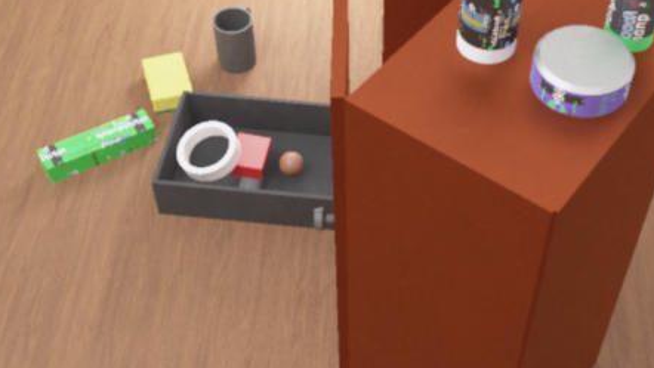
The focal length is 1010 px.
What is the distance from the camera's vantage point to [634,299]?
4.843 feet

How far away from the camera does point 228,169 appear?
1.568 m

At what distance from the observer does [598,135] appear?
828 millimetres

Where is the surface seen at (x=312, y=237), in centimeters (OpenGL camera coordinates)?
(-2.1, -8.2, -156.8)

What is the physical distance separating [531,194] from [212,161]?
3.108 feet

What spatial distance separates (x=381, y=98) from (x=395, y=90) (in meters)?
0.016

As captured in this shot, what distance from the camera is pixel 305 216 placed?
1.558 meters

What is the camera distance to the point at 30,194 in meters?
1.639

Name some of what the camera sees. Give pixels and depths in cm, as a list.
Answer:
- sponge (166, 82): 174.4 cm
- mug (234, 39): 174.3 cm
- can (582, 71): 82.8 cm

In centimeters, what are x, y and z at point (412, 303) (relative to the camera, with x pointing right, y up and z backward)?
(8.5, -12.0, -101.1)

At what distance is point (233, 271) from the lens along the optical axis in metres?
1.532

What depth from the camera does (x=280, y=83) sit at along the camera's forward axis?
5.865 ft

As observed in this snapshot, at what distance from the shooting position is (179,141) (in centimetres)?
166.1
